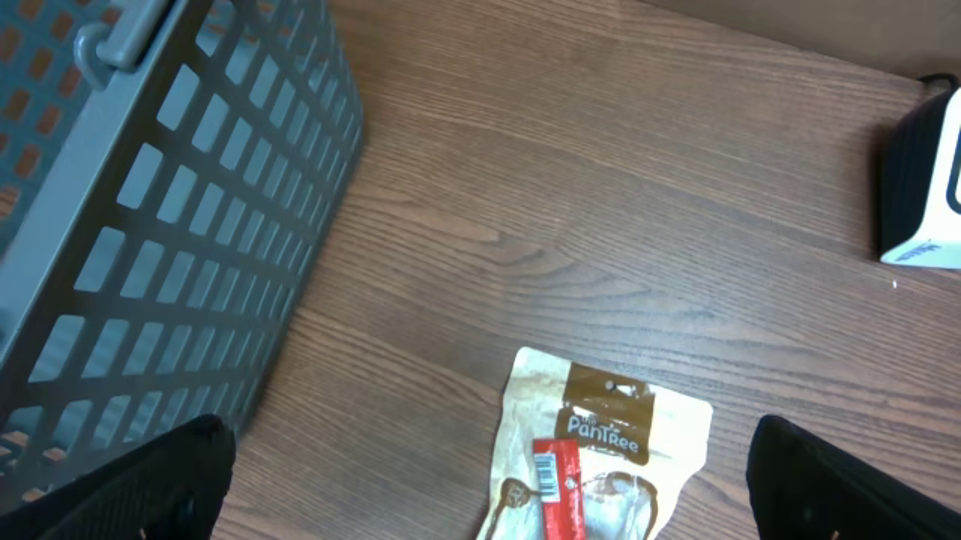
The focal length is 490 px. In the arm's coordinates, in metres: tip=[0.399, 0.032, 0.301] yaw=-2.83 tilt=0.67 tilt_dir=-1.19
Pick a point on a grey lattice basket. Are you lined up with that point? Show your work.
Grey lattice basket: pixel (158, 263)
Spot straight below the gripper: (501, 391)
Error right in the image ≈ -0.149 m
Error up in the image ≈ 0.060 m
Image right, in the arm's axes = (cos(yaw), sin(yaw)) = (cos(-2.83), sin(-2.83)) = (-0.952, -0.307)
Image up, in the arm's axes = (-sin(yaw), cos(yaw)) = (0.307, -0.952)
Move = error right × image right + error up × image up = -0.149 × (-0.952, -0.307) + 0.060 × (0.307, -0.952) = (0.160, -0.011) m
New position = tip + move = (0.399, 0.032) + (0.160, -0.011) = (0.559, 0.021) m
Length of the move = √(0.160² + (-0.011)²) = 0.160 m
Lined up (within 0.02 m)? 0.160 ≥ 0.02, so no
